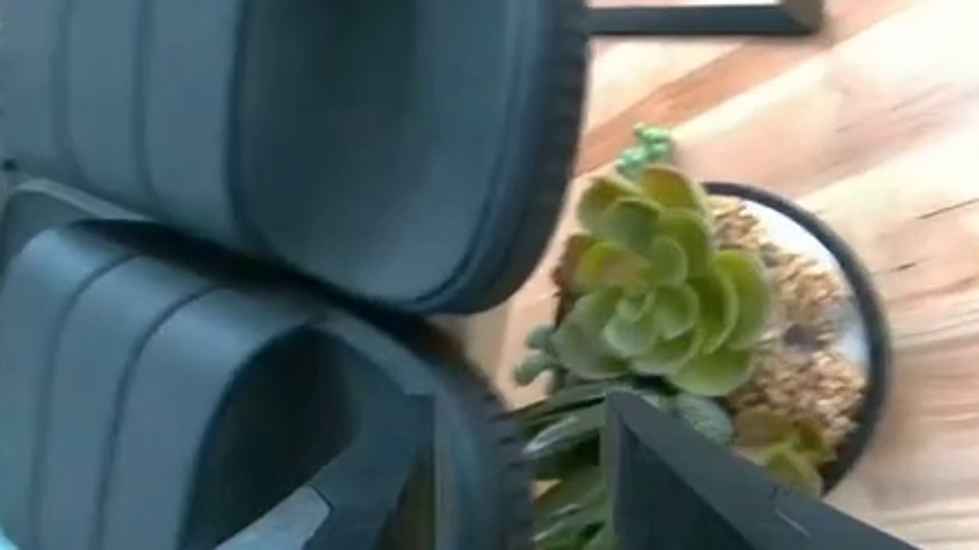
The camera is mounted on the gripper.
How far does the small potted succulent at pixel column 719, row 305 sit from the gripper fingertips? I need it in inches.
~4.1 inches
